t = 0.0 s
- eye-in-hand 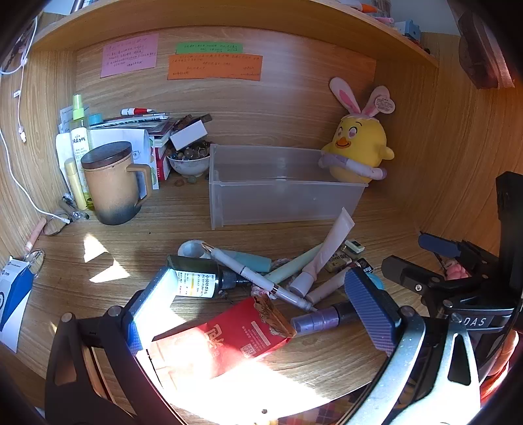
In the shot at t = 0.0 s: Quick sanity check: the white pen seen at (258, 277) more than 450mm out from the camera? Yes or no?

no

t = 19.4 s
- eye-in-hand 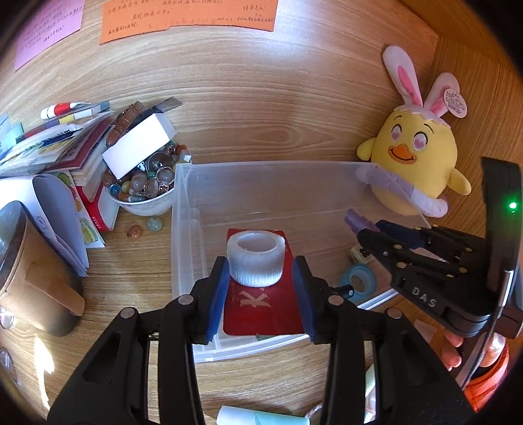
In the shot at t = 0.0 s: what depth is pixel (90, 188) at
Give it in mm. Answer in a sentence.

Pixel (90, 188) lies at roughly 215mm from the camera.

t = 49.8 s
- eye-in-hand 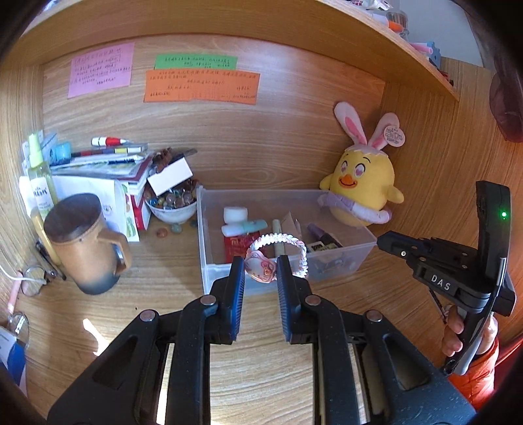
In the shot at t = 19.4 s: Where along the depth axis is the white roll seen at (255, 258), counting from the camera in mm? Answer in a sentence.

The scene depth at the white roll seen at (255, 258) is 112mm.

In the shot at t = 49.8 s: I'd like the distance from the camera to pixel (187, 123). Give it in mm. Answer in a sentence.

Pixel (187, 123) is at a depth of 327mm.

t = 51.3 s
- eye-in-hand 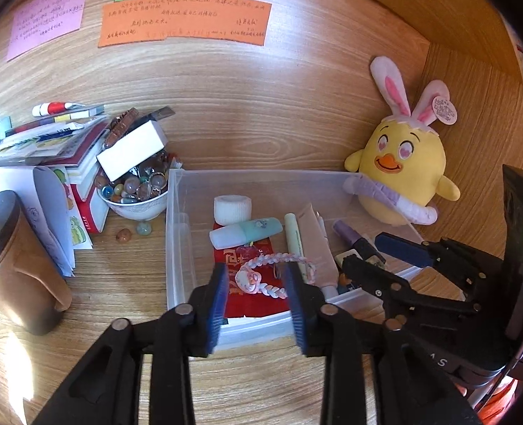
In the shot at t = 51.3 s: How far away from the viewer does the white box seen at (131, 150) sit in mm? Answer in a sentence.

The white box seen at (131, 150) has a depth from the camera of 187mm.

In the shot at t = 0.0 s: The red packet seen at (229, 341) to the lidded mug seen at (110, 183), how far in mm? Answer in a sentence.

The actual distance between the red packet seen at (229, 341) and the lidded mug seen at (110, 183) is close to 252mm.

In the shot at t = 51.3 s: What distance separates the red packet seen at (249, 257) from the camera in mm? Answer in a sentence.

The distance from the camera to the red packet seen at (249, 257) is 181mm.

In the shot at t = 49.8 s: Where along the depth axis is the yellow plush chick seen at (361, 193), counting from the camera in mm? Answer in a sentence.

Measured from the camera, the yellow plush chick seen at (361, 193) is 356mm away.

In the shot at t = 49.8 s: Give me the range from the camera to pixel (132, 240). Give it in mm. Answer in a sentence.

The distance between the lens and pixel (132, 240) is 292mm.

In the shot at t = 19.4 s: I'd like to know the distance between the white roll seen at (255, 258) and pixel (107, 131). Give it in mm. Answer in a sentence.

Pixel (107, 131) lies at a distance from the white roll seen at (255, 258) of about 208mm.

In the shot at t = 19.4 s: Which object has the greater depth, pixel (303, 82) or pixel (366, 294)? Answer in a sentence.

Of pixel (303, 82) and pixel (366, 294), the more remote from the camera is pixel (303, 82).

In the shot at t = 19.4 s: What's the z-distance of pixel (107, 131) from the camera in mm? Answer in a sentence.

The depth of pixel (107, 131) is 161mm.

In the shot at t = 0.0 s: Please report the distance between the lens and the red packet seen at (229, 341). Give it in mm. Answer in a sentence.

Measured from the camera, the red packet seen at (229, 341) is 148mm away.

